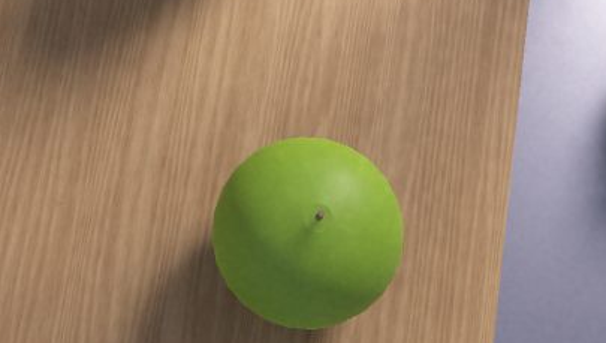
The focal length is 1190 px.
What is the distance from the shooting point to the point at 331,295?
46.0cm

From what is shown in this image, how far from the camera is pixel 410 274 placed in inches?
20.76

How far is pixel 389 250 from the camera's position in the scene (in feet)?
1.54

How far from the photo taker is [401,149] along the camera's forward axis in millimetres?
538

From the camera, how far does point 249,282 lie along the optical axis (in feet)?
1.52

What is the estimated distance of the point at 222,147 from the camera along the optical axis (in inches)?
20.83

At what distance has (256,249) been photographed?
45.7 cm

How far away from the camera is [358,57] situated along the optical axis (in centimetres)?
54.5

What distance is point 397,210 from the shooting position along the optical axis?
1.569 feet
